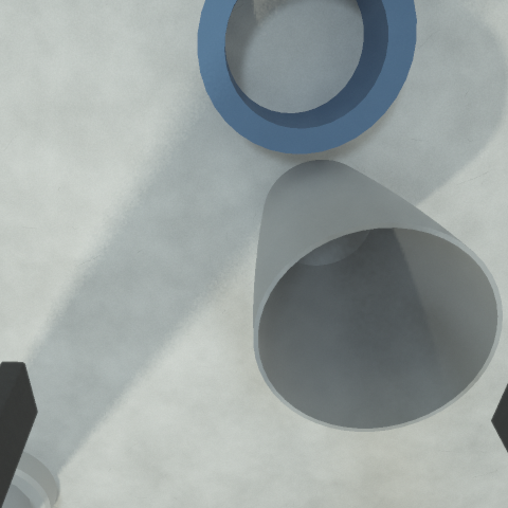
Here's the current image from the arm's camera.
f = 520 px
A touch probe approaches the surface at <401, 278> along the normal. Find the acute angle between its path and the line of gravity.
about 84°
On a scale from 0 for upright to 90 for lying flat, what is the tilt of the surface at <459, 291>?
about 4°
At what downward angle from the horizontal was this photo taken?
about 66°
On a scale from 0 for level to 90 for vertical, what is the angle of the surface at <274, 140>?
about 0°
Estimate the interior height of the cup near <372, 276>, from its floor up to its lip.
about 0.135 m
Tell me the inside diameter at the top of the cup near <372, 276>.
about 0.090 m
